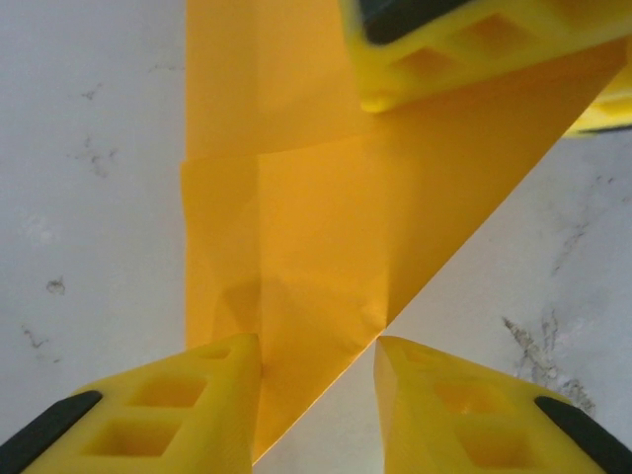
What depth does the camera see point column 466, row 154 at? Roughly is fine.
10 centimetres.

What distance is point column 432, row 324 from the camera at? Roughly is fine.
11 centimetres.

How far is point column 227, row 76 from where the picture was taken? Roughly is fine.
11 centimetres.

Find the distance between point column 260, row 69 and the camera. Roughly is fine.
11 centimetres.

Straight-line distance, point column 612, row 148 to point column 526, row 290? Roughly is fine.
5 centimetres.

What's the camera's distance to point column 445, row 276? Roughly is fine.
11 centimetres.

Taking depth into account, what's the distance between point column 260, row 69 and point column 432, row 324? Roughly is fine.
9 centimetres.

